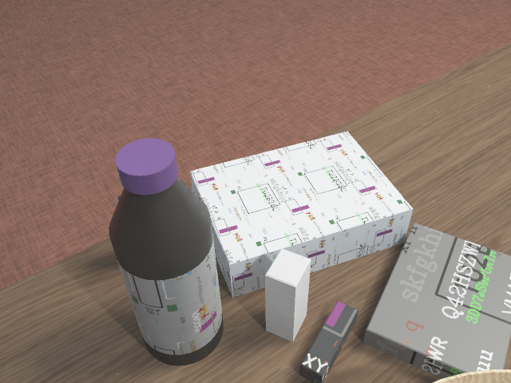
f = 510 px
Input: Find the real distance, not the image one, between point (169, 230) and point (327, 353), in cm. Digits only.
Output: 14.4
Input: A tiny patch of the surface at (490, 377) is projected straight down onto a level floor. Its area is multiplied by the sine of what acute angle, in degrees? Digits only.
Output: 14
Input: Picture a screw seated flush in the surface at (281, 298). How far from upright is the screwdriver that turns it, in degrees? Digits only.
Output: 90
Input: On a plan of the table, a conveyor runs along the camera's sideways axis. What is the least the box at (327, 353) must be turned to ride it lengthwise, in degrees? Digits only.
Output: 58
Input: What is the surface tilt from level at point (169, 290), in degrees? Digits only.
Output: 90
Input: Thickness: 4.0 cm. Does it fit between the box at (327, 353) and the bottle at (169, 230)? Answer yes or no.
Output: yes
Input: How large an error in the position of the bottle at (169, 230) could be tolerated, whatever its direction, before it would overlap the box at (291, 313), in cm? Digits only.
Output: 3.1
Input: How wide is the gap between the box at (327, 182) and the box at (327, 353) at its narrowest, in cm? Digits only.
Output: 3.9
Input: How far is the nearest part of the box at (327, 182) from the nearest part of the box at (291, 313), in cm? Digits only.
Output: 1.8
